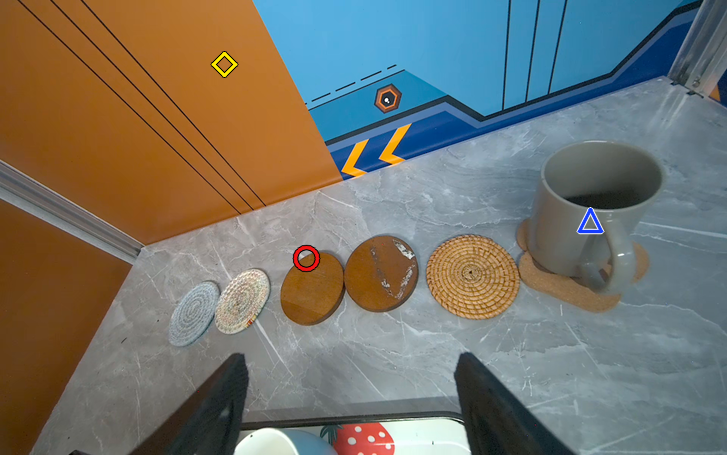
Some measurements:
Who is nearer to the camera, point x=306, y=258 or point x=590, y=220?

point x=590, y=220

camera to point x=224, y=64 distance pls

~388 millimeters

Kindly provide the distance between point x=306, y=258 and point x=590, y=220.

~359 millimeters

